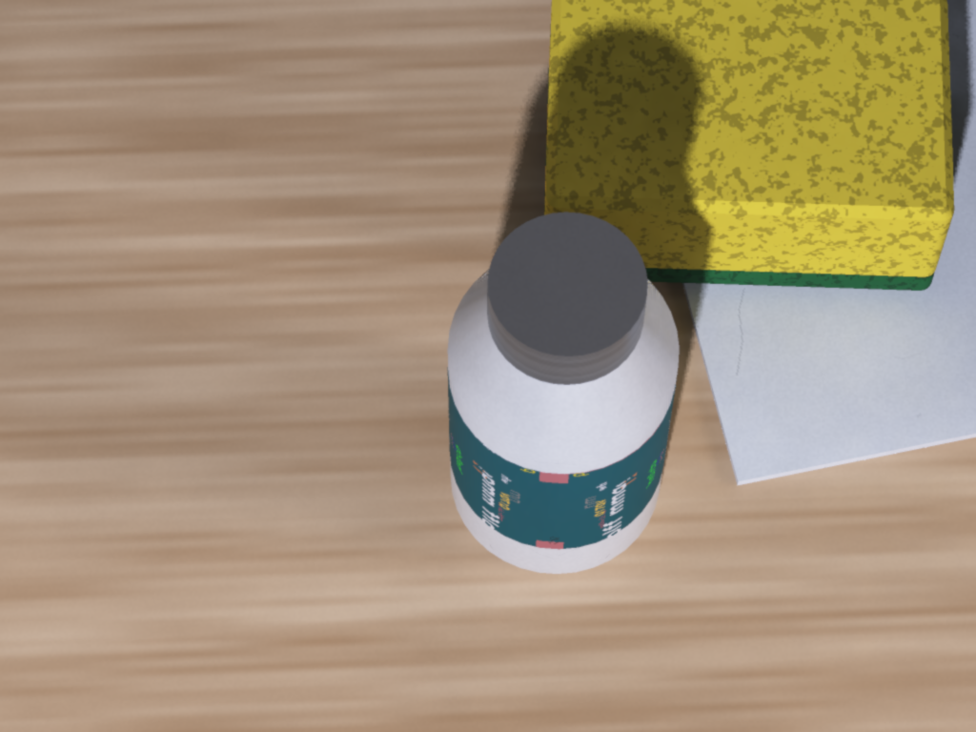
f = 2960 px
How much is the width of the bottle seen at (560, 396) in m? Number only.
Answer: 0.044
I'm wondering how far the bottle seen at (560, 396) is from the sponge seen at (757, 136). Report lengths in m. Number only.
Answer: 0.098
